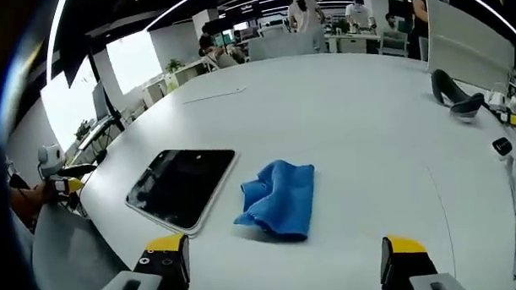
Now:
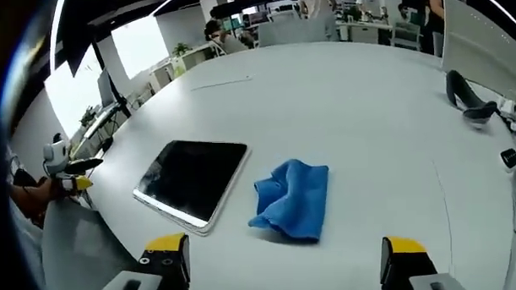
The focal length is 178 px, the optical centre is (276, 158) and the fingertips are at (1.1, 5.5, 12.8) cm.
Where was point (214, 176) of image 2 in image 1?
[202, 181]
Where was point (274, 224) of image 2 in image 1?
[259, 219]
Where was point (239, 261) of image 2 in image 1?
[225, 261]
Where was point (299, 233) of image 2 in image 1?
[285, 229]
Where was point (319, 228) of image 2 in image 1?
[306, 225]
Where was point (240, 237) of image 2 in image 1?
[226, 237]
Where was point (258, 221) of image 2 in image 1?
[244, 219]
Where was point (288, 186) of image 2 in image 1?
[273, 185]
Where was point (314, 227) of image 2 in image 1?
[301, 224]
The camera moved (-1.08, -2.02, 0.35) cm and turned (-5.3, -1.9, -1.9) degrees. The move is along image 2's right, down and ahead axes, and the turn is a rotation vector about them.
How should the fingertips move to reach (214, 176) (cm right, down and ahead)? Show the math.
In image 1: (202, 181)
Lens distortion: small
Corrected for the turn = (202, 181) rotated by (5.3, 1.9, 1.9) degrees = (209, 162)
Disparity in y = 162 − 176 = -14 px
Pixels from centre = 162 − 158 = 4 px
Depth = (focal length × move down − pixels from centre × move ahead) ÷ disparity = (178 × (-2.02) − 4 × 0.35) ÷ (-14) = (-359.56 − 1.4) ÷ (-14) = -360.96 ÷ (-14) = 25.8 cm
Right of the camera ≈ -9.5 cm
Down from the camera ≈ 2.7 cm
Offset = (right, down, depth) − fingertips = (-9.5, 2.7, 25.8) − (1.1, 5.5, 12.8) = (-10.6, -2.8, 13.0) cm
Between the fingers? no
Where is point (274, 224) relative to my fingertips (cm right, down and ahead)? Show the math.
In image 1: (259, 219)
Lens distortion: small
Corrected for the turn = (259, 219) rotated by (5.3, 1.9, 1.9) degrees = (264, 201)
Disparity in y = 201 − 224 = -23 px
Pixels from centre = 201 − 158 = 43 px
Depth = (focal length × move down − pixels from centre × move ahead) ÷ disparity = (178 × (-2.02) − 43 × 0.35) ÷ (-23) = (-359.56 − 15.05) ÷ (-23) = -374.61 ÷ (-23) = 16.3 cm
Right of the camera ≈ -0.1 cm
Down from the camera ≈ 6.3 cm
Offset = (right, down, depth) − fingertips = (-0.1, 6.3, 16.3) − (1.1, 5.5, 12.8) = (-1.2, 0.8, 3.5) cm
Between the fingers? no
